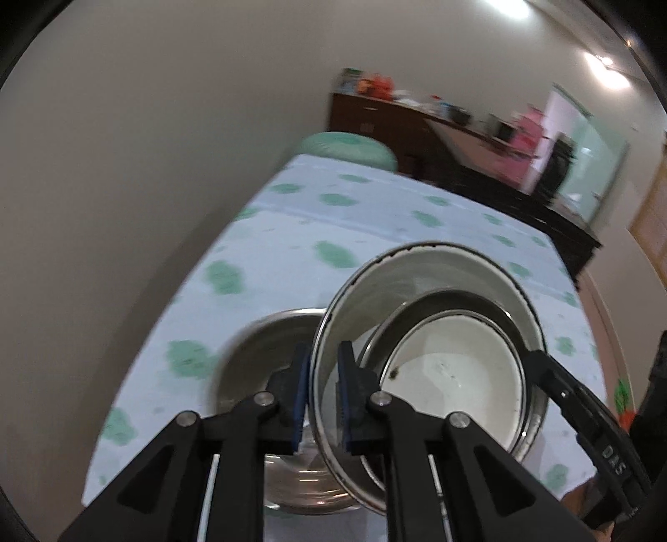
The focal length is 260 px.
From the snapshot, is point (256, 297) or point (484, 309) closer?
point (484, 309)

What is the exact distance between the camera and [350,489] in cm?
8.0

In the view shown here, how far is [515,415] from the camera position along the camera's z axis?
4.56 inches

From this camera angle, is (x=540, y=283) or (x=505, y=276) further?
(x=540, y=283)

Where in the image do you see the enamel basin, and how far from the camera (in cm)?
(433, 271), 14.5 cm

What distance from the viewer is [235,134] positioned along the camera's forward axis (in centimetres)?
74.1

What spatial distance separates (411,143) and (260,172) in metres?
1.95

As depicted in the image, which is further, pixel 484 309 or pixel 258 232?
pixel 258 232

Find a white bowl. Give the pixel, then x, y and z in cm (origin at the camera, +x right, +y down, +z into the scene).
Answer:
(454,380), at (7.8, 5.8, 13.4)

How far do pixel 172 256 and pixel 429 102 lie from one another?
2.94 metres

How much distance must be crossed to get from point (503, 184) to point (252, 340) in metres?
0.97

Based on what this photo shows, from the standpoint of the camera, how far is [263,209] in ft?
1.41

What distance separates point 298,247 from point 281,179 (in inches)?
8.75

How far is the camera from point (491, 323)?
135 mm

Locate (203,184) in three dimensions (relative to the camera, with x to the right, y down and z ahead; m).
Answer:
(-0.372, -0.304, 0.665)

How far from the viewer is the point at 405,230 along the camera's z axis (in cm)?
43.6

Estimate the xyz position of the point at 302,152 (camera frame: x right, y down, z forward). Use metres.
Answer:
(-0.118, -0.668, 1.160)

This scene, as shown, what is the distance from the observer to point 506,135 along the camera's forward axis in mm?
1889

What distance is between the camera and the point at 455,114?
1993mm
